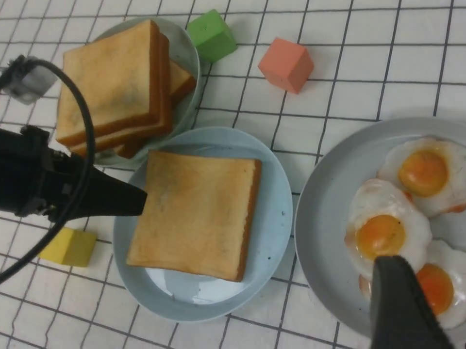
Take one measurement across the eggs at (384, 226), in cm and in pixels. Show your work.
Real size ≈ 6.8 cm
Opposite edges: (345, 233), (427, 219)
Size in the image = √((427 - 345)² + (233 - 219)²) = 83 px
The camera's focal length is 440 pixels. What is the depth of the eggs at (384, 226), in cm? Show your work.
Depth = focal length · real size / size in the image = 440 · 6.8 / 83 = 36.0 cm
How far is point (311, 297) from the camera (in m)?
0.376
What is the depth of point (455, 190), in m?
0.356
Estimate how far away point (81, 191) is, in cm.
32.4
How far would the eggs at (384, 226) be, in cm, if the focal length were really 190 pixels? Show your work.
Depth = focal length · real size / size in the image = 190 · 6.8 / 83 = 15.6 cm
